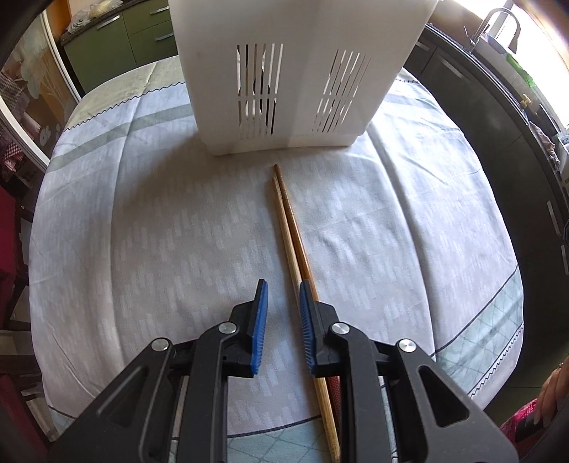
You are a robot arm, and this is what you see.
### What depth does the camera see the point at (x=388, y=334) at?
Approx. 13.2 centimetres

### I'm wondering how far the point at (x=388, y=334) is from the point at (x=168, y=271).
Approx. 16.0 centimetres

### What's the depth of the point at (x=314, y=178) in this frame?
Approx. 16.5 centimetres

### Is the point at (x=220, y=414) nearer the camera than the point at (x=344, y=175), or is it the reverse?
The point at (x=220, y=414)

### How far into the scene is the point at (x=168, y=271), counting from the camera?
Approx. 13.1 centimetres

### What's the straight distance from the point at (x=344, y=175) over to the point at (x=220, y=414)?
Approx. 17.3 centimetres

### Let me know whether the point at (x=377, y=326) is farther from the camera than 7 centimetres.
Yes

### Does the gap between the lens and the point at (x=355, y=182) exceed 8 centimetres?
Yes

